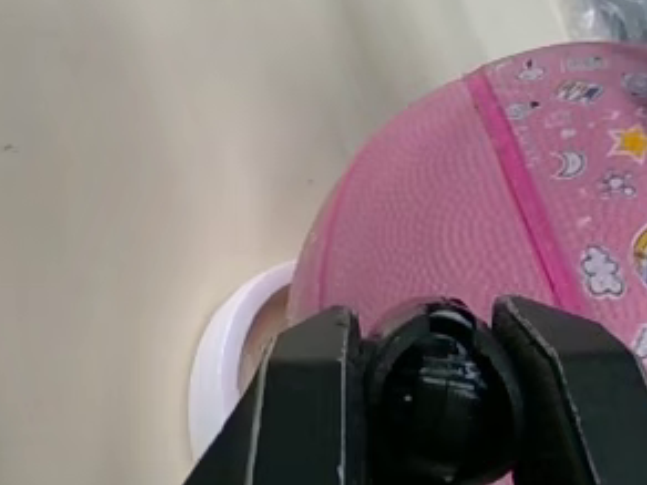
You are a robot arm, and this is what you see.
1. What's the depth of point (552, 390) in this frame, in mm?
76
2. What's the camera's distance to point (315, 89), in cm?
40.5
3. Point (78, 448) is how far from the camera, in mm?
240
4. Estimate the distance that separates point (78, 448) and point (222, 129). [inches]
5.9
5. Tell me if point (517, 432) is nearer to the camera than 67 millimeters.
no
